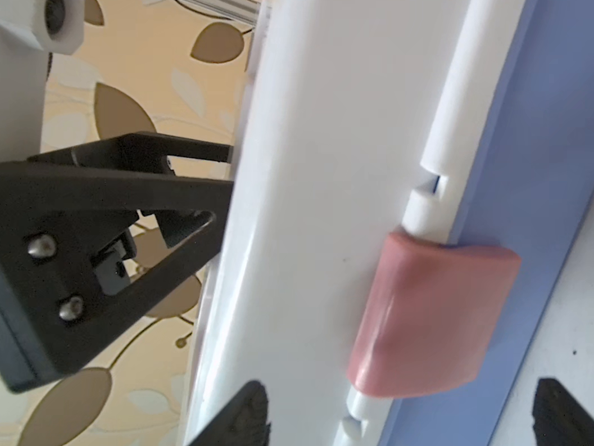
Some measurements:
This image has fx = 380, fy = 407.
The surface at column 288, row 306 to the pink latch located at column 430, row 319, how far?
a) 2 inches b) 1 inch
a) 2 inches
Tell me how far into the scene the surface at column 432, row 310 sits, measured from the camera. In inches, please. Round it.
5 inches.
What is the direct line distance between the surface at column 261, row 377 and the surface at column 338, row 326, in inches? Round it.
1 inch.
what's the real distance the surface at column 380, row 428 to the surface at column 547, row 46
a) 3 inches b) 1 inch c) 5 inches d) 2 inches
c) 5 inches
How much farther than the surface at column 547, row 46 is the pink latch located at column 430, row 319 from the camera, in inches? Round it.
1 inch.
